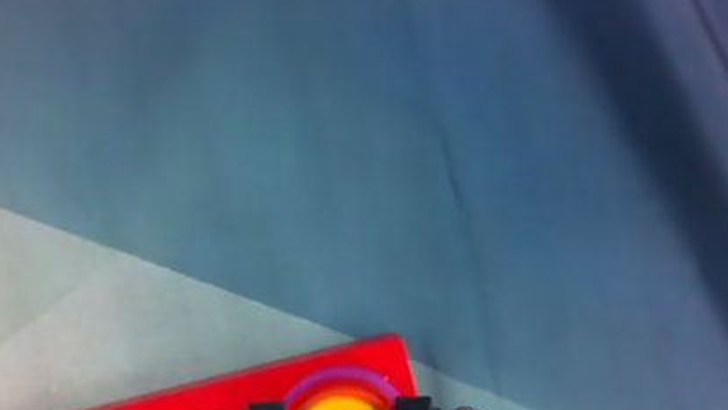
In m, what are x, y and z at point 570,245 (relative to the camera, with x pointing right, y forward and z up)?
(0.080, 0.313, -0.016)

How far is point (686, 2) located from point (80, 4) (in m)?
0.23

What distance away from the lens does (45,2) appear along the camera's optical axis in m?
0.30

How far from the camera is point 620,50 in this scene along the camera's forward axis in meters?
0.31

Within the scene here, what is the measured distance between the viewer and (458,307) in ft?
1.03

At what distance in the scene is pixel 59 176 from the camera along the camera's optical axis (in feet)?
1.00

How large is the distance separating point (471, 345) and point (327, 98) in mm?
111

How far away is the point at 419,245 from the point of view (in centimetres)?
31.1

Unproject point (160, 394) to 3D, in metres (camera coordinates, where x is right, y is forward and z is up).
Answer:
(-0.077, 0.303, -0.072)

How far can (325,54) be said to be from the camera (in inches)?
12.11

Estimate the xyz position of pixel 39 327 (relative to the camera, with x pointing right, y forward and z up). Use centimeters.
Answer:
(-12.5, 30.7, -4.7)

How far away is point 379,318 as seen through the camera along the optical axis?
312 mm

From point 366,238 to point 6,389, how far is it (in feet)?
0.49

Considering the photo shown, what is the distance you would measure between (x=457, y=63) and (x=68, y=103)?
15.0 centimetres

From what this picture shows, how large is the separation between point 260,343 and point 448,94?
121mm

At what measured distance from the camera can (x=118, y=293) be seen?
0.31 metres

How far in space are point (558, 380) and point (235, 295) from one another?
0.427 ft

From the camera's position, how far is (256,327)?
0.31 meters
